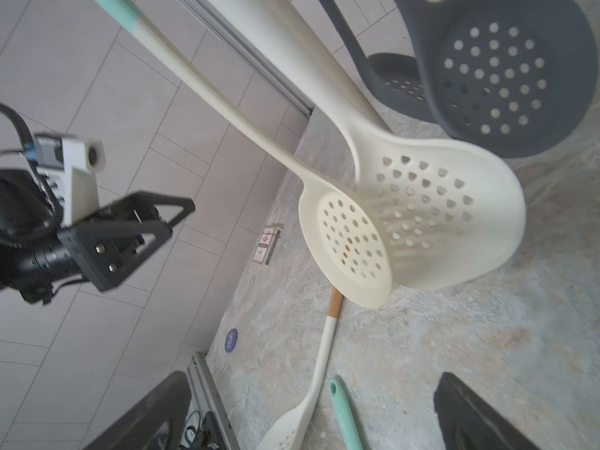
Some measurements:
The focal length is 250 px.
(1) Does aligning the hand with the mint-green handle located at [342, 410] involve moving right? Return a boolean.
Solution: True
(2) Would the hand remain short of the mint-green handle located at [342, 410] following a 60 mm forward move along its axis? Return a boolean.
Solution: True
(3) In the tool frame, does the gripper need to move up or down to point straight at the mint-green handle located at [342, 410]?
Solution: You'd move down.
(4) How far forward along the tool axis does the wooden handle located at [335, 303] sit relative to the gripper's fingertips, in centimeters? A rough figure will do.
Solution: Approx. 23 cm.
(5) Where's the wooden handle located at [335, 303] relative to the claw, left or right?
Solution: Hmm, right.
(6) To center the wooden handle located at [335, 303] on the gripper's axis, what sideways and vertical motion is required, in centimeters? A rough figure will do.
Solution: Move the gripper 3 cm to the right and 16 cm down.
